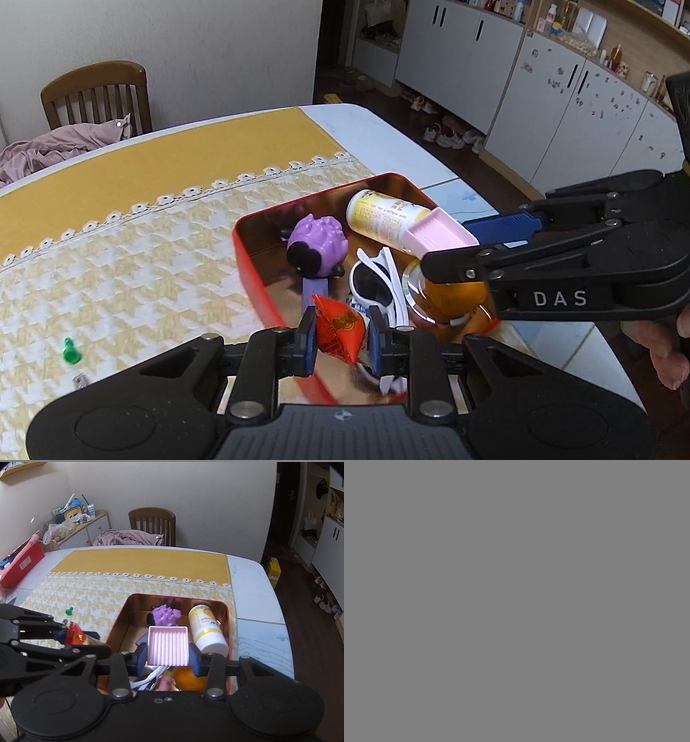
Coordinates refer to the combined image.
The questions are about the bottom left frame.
[request] quick check: the red tin at x=120, y=621 or the point at x=46, y=532 closer to cam?
[reply] red tin at x=120, y=621
[request] At what distance from the camera does the point at x=172, y=602 appear (inches)? Just the number.
[reply] 11.6
[request] How far away does the point at x=85, y=582 sit from the point where this was shot (inches)? Just the number.
[reply] 17.4
